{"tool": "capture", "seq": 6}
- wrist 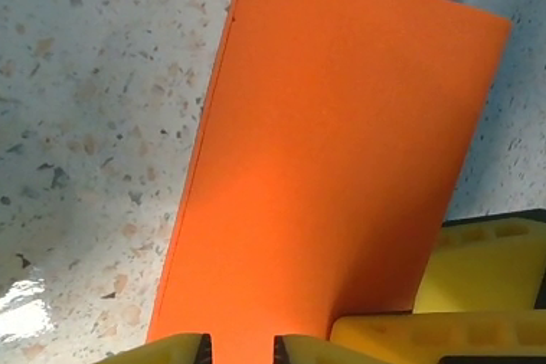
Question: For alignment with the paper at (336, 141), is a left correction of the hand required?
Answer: No.

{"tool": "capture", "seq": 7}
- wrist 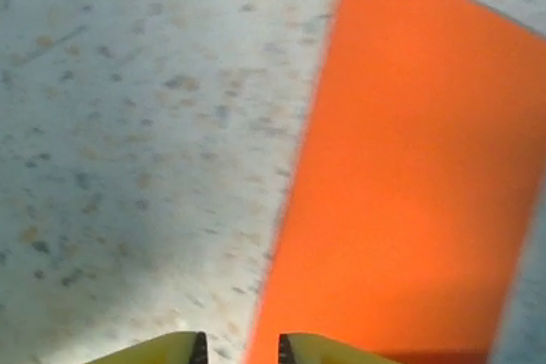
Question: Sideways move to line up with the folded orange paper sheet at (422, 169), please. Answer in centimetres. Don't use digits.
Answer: Right: five centimetres.

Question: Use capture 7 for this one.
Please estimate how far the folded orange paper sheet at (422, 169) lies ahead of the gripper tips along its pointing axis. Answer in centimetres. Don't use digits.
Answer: Six centimetres.

